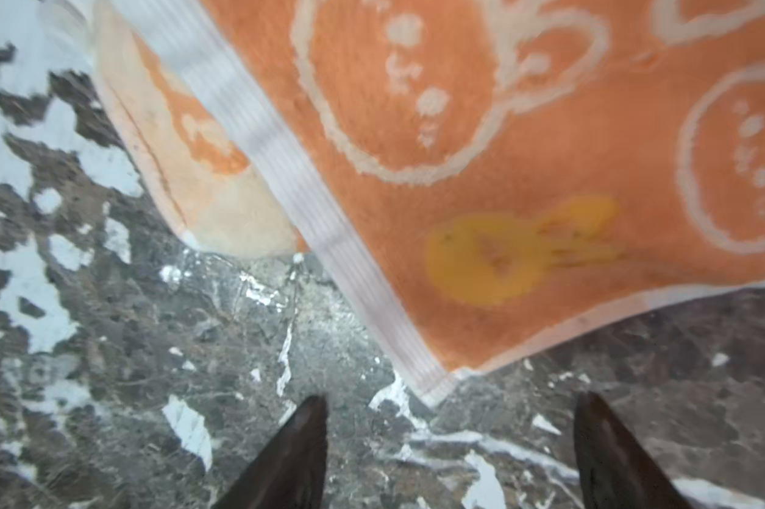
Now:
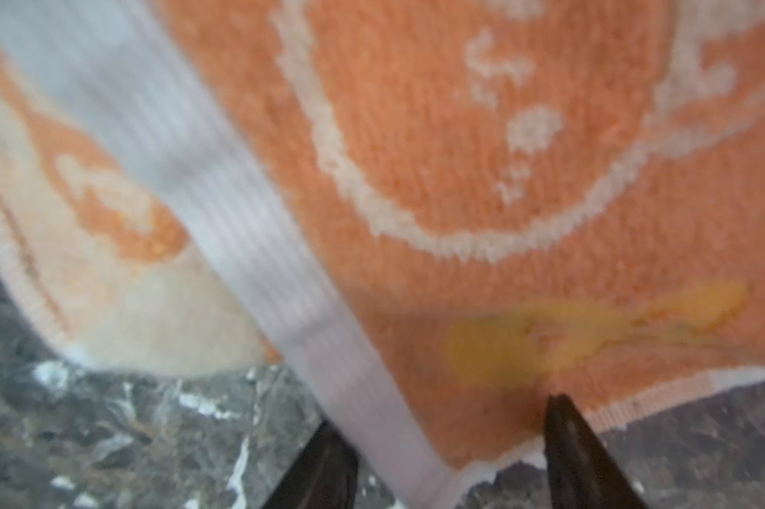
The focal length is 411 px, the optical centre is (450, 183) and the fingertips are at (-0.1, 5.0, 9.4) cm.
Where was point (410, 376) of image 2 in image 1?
[402, 284]
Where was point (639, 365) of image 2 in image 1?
[582, 288]
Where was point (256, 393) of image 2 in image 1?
[295, 287]
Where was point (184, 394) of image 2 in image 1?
[250, 290]
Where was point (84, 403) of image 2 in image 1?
[189, 295]
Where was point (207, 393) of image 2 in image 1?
[265, 289]
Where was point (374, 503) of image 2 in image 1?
[379, 379]
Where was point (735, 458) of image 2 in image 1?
[666, 358]
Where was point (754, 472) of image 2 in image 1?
[685, 371]
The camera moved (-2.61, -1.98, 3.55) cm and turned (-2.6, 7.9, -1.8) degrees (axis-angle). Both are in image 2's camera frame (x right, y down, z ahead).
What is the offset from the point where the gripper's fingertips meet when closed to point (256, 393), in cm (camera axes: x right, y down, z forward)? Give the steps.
Same point in image 1: (295, 287)
Lens distortion: small
With the camera's turn undone = (295, 287) rotated by (2.6, -7.9, 1.8) degrees = (225, 267)
Disparity in y = 267 - 393 = -126 px
Pixels from centre = 267 - 183 = 84 px
Depth = (focal length * move down - pixels from centre * move ahead) / disparity = (411 * (-1.98) - 84 * 3.55) / (-126) = (-813.78 - 298.2) / (-126) = -1111.98 / (-126) = 8.8 cm
Right of the camera: about -4.2 cm
Down from the camera: about 4.2 cm
Offset = (right, down, depth) - fingertips = (-4.2, 4.2, 8.8) - (-0.1, 5.0, 9.4) = (-4.1, -0.8, -0.6) cm
Between the fingers? maybe
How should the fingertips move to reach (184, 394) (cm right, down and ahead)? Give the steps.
Same point in image 1: (250, 290)
Lens distortion: small
With the camera's turn undone = (250, 290) rotated by (2.6, -7.9, 1.8) degrees = (174, 271)
Disparity in y = 271 - 394 = -123 px
Pixels from centre = 271 - 183 = 88 px
Depth = (focal length * move down - pixels from centre * move ahead) / disparity = (411 * (-1.98) - 88 * 3.55) / (-123) = (-813.78 - 312.4) / (-123) = -1126.18 / (-123) = 9.2 cm
Right of the camera: about -6.0 cm
Down from the camera: about 4.4 cm
Offset = (right, down, depth) - fingertips = (-6.0, 4.4, 9.2) - (-0.1, 5.0, 9.4) = (-5.9, -0.6, -0.2) cm
Between the fingers? no
